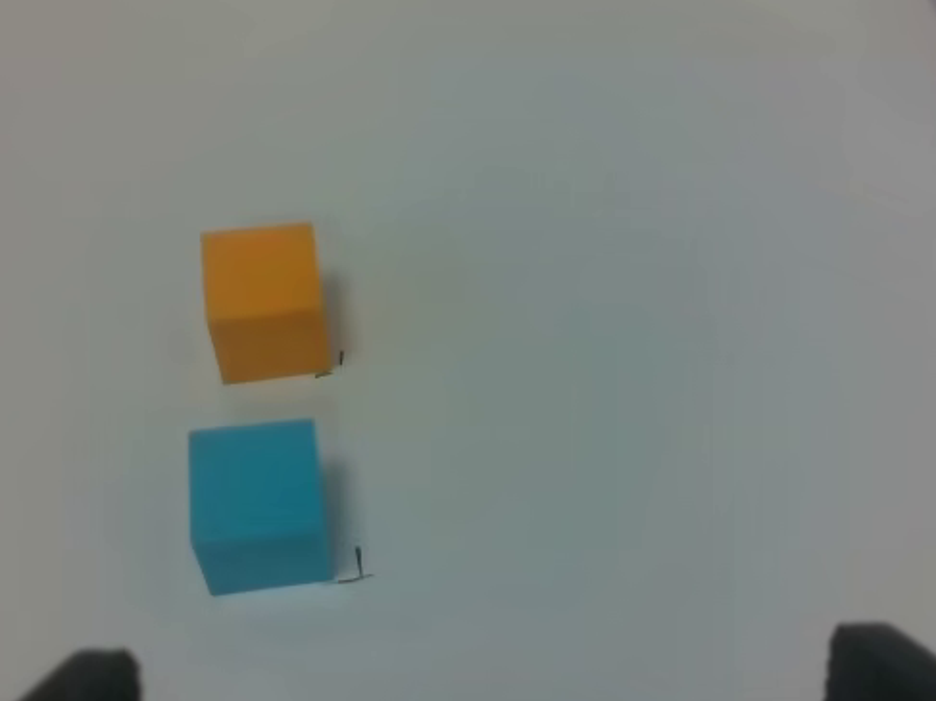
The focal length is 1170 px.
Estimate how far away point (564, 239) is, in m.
0.474
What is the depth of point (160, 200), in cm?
48.5
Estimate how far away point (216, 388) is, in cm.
43.2
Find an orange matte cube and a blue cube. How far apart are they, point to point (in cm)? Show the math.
Orange matte cube: at (262, 271), depth ≈ 41.1 cm
Blue cube: at (258, 490), depth ≈ 36.3 cm
Offset across the image ≈ 7.3 cm
Depth offset = 41.1 - 36.3 = 4.8 cm
Total distance = sqrt(offset across the image^2 + depth offset^2) = sqrt(7.3^2 + 4.8^2) = 8.7 cm
